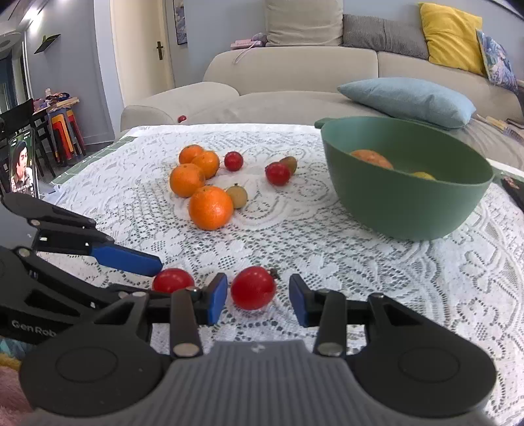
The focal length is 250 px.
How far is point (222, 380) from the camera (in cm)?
4.3
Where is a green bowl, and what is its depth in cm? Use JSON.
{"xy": [402, 206], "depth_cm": 17.2}
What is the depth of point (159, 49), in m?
2.279
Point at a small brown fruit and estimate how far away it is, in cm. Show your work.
Location: (237, 193)
Edge pixels: (233, 186), (243, 206)
Size in the image = sqrt((243 - 233)**2 + (206 - 186)**2) = 22 px
True size ~ 2.6 cm
Depth = focal length * true size / size in the image = 250 * 2.6 / 22 = 29.5 cm
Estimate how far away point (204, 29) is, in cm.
128.3
